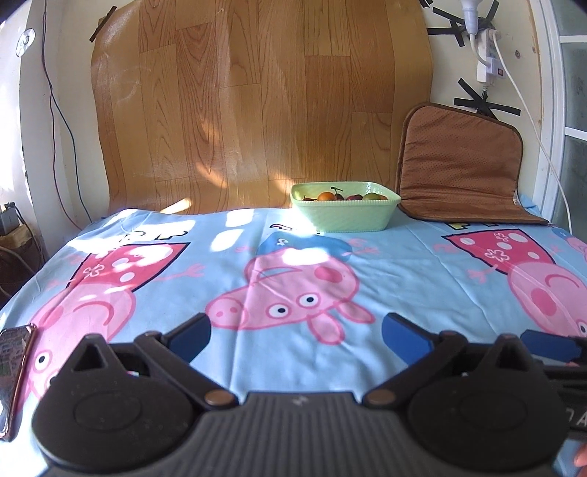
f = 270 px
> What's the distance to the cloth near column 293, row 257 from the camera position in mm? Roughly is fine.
The depth is 350 mm.
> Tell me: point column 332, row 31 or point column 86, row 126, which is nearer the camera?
It's point column 332, row 31.
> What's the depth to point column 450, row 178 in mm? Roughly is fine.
It's about 553 mm away.
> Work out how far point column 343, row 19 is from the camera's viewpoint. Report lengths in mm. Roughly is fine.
About 399 mm from the camera.
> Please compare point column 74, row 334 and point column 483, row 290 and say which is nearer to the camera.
It's point column 74, row 334.
